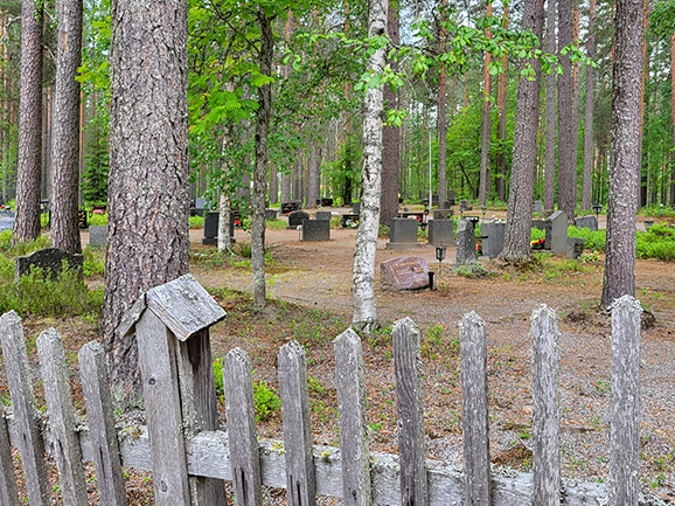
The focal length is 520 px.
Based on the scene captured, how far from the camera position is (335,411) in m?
4.02

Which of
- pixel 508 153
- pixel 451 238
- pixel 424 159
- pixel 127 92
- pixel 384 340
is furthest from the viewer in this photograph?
pixel 424 159

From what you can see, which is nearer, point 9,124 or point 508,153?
point 9,124

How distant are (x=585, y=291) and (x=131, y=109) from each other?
822 centimetres

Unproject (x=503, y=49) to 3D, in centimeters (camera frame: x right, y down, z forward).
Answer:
(128, -156, 389)

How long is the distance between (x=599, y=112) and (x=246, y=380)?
128 feet

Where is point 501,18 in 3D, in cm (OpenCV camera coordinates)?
(134, -191, 410)

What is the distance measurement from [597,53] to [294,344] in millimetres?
32823

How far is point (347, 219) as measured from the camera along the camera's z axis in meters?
23.2

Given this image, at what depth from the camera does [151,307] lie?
1459 mm

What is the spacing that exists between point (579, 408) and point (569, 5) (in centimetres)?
1592

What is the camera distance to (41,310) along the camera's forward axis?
6.30 m

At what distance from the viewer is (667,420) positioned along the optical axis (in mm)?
3934

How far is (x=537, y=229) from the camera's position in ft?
51.1

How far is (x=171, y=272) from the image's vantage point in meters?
3.75

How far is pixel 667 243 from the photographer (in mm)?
12602

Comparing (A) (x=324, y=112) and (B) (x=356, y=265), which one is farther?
(A) (x=324, y=112)

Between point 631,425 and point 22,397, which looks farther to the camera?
point 22,397

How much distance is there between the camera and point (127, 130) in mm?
3589

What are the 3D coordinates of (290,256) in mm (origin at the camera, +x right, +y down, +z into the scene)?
(-1265, 81, 14276)

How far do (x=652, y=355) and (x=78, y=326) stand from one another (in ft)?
20.4

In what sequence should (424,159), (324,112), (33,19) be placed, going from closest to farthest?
1. (324,112)
2. (33,19)
3. (424,159)

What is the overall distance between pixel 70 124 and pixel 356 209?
16.3 meters
